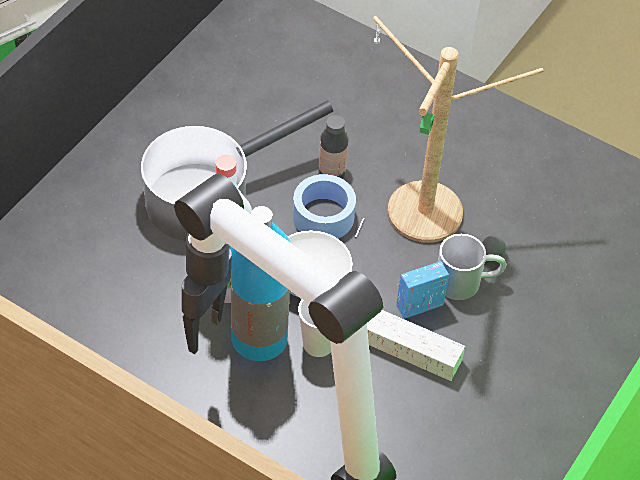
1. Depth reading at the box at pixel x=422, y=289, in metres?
2.4 m
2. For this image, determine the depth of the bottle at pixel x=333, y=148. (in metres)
2.5 m
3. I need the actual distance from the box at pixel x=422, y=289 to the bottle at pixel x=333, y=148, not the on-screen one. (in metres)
0.3 m
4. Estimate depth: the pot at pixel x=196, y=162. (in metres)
2.6 m
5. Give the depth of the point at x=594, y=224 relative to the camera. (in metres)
2.5 m
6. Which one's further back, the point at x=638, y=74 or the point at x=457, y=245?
The point at x=638, y=74
